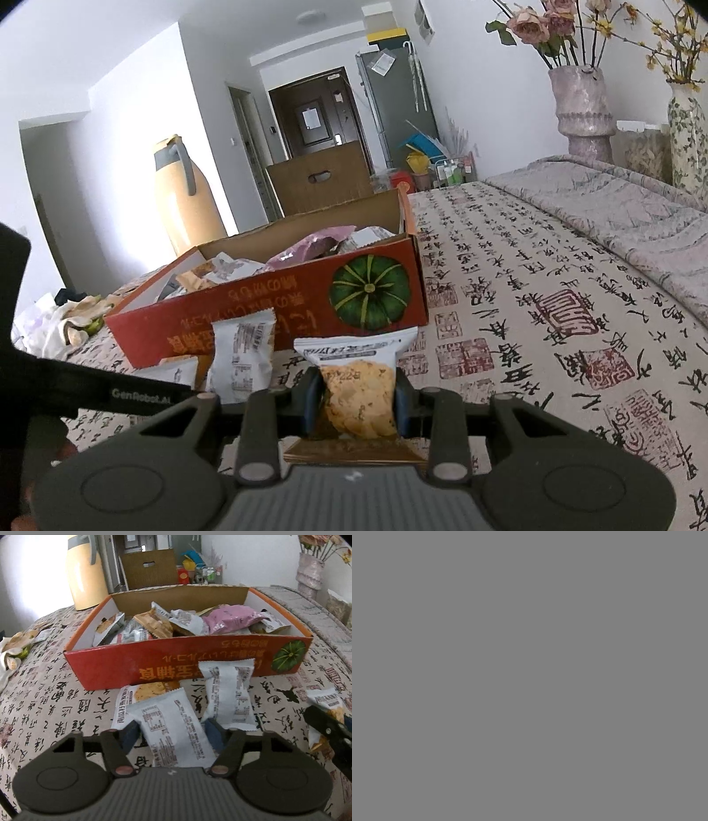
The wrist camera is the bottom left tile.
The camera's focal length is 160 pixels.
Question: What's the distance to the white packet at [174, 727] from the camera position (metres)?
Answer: The depth is 0.146 metres.

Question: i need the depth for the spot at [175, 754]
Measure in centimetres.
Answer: The depth is 13.6 centimetres.

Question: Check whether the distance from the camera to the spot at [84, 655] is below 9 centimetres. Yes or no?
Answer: No.

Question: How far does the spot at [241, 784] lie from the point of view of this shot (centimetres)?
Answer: Approximately 4.8 centimetres.

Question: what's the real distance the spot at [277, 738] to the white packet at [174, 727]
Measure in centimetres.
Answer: ~9.2 centimetres

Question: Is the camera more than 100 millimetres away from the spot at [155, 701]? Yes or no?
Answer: Yes.

